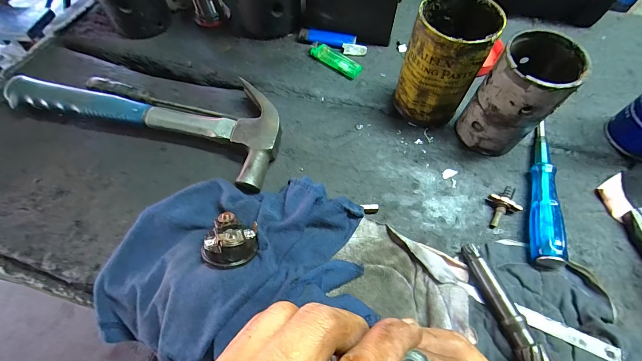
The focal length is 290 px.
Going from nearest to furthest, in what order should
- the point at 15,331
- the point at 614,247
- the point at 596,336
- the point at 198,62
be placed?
the point at 596,336
the point at 614,247
the point at 198,62
the point at 15,331

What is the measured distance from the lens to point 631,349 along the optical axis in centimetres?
22.6

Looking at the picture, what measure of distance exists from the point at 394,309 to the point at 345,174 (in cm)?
14.2

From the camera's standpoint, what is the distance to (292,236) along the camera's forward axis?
0.28 meters

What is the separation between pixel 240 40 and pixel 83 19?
0.819 ft

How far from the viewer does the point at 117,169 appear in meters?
0.34

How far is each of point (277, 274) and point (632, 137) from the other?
39.7cm

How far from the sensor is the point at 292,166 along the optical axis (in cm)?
33.1

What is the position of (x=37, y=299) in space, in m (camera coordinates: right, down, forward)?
(-1.008, 0.424, 1.042)

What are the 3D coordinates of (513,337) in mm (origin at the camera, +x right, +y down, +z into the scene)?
(150, 122, 227)

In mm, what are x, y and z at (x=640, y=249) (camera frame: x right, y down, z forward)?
(290, 63, 266)

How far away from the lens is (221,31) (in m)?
0.44

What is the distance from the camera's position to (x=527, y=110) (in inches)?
10.18

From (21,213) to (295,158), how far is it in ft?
0.97

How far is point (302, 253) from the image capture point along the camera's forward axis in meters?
0.27

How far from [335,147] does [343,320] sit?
230mm

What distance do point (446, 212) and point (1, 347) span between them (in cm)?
150.8

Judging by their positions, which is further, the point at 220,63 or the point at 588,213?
the point at 220,63

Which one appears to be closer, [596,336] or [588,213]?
[596,336]

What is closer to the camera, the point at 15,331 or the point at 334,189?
the point at 334,189

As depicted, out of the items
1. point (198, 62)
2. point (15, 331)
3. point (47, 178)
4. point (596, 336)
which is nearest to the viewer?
point (596, 336)

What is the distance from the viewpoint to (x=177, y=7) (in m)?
0.46

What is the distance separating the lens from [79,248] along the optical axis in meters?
0.29
